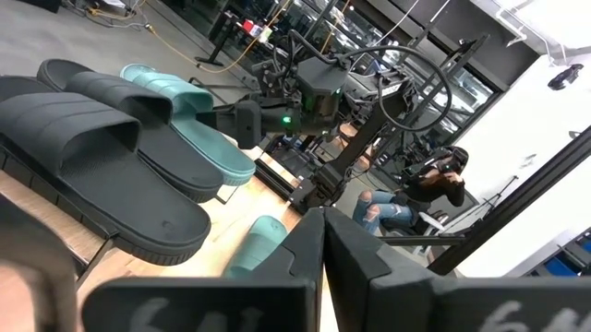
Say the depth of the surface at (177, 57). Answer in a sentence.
Relative to the camera, the surface at (177, 57) sits at a depth of 408.3 centimetres.
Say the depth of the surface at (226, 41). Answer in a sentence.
Relative to the camera, the surface at (226, 41) sits at a depth of 484.7 centimetres.
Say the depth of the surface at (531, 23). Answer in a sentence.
Relative to the camera, the surface at (531, 23) sits at a depth of 356.9 centimetres.
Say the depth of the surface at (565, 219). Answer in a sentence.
Relative to the camera, the surface at (565, 219) sits at a depth of 364.4 centimetres.
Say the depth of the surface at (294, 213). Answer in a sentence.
Relative to the camera, the surface at (294, 213) sits at a depth of 82.3 centimetres.
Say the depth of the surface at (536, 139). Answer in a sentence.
Relative to the camera, the surface at (536, 139) sits at a depth of 400.7 centimetres.
